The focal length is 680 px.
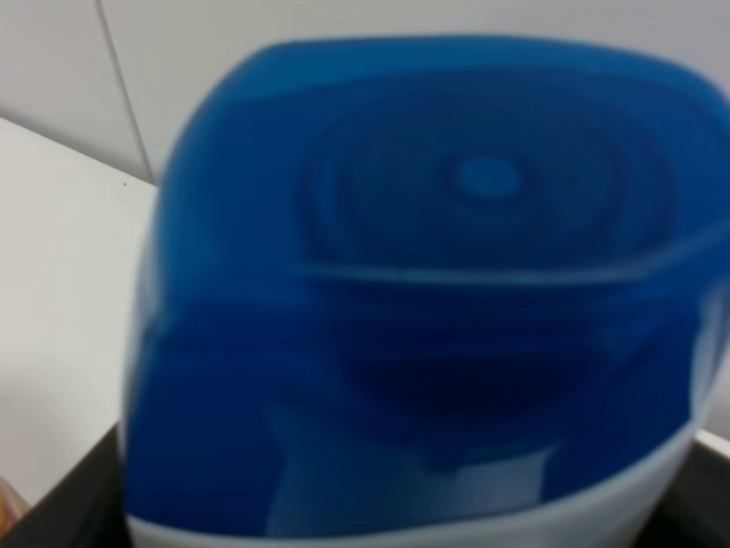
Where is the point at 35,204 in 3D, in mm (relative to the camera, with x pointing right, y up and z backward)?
(-147, 34, -314)

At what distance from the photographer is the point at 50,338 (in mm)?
259

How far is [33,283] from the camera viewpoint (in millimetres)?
279

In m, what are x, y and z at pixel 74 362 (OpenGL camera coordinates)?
(-0.104, -0.030, -0.251)

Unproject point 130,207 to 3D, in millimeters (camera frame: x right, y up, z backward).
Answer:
(-104, 33, -312)

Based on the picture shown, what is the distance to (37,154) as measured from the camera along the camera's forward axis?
13.42 inches

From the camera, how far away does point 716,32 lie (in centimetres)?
16.2

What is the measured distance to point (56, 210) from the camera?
311 millimetres

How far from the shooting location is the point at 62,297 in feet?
0.899

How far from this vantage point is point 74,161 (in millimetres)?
337

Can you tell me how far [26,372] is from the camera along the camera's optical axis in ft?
0.814

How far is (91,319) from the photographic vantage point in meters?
0.265
